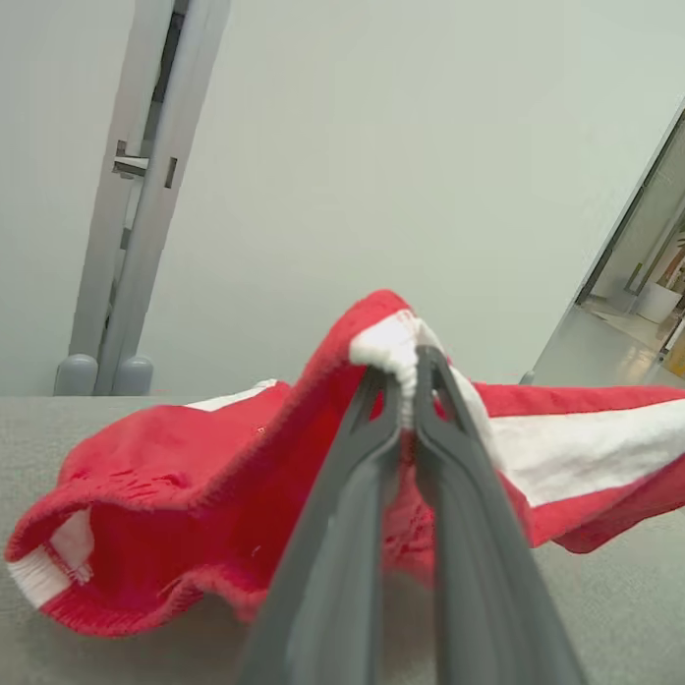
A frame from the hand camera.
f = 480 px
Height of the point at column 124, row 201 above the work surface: 8.4 cm.
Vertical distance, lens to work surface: 21.2 cm.
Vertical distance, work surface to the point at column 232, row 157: 16.9 cm.
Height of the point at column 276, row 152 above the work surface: 19.3 cm.
